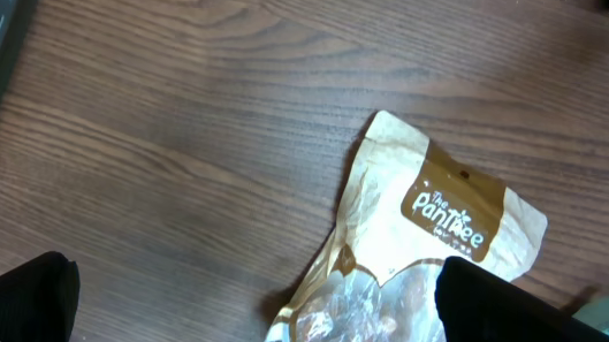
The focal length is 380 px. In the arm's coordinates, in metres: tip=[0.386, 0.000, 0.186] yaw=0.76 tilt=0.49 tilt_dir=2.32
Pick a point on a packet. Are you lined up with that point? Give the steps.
Packet: at (426, 211)
Going straight down, the gripper lands at: (248, 194)
Error right in the image ~ 0.123 m
Error up in the image ~ -0.008 m
Image right, in the arm's axes = (cos(yaw), sin(yaw)) = (cos(0.76), sin(0.76)) = (0.725, 0.689)
Image up, in the arm's axes = (-sin(yaw), cos(yaw)) = (-0.689, 0.725)
Move = error right * image right + error up * image up = 0.123 * (0.725, 0.689) + (-0.008) * (-0.689, 0.725) = (0.095, 0.079) m
Target = tip + move = (0.386, 0.000) + (0.095, 0.079) = (0.481, 0.079) m
Length of the move = sqrt(0.095**2 + 0.079**2) = 0.124 m
Lined up (within 0.02 m)? 0.124 >= 0.02, so no
